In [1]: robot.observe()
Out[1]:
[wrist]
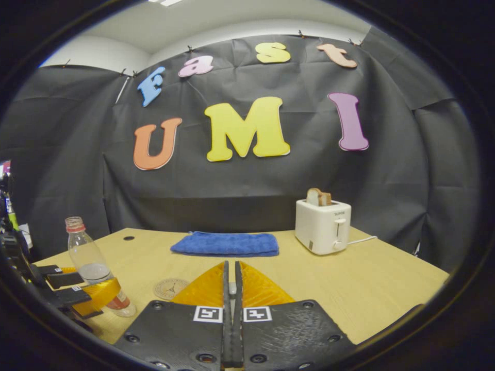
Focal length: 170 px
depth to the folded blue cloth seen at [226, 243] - 0.540 m
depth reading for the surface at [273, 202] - 0.692 m
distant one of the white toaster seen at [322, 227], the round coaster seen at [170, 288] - the white toaster
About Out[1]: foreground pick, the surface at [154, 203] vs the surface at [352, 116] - the surface at [352, 116]
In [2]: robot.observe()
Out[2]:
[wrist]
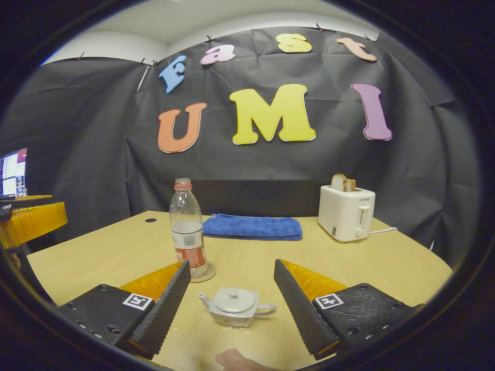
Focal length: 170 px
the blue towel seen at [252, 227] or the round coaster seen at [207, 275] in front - the round coaster
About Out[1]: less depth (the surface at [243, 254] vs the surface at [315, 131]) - the surface at [243, 254]
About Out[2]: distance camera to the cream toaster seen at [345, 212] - 0.426 m
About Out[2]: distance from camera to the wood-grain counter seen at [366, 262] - 0.290 m
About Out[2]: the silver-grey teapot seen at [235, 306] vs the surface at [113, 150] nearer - the silver-grey teapot seen at [235, 306]
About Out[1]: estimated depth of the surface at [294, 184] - 0.674 m
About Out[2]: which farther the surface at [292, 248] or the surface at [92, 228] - the surface at [92, 228]
